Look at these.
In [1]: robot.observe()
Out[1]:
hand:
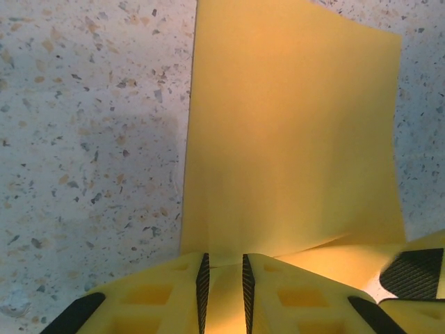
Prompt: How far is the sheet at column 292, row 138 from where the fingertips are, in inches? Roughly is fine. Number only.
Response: 2

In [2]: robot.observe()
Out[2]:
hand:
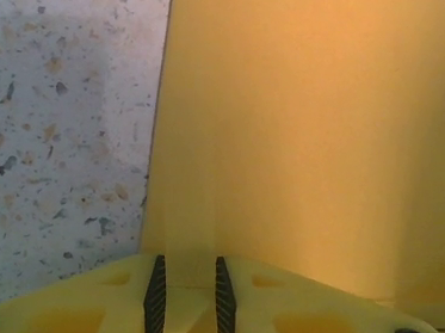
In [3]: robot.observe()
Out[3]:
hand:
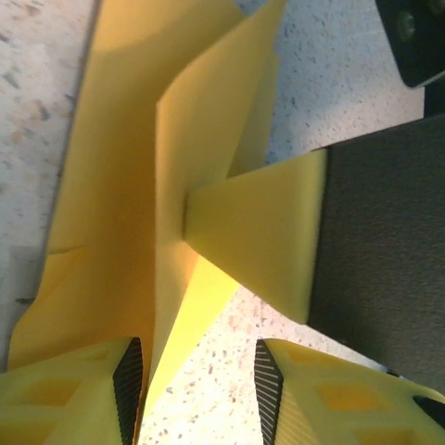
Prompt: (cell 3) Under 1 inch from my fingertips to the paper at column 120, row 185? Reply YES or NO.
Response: NO

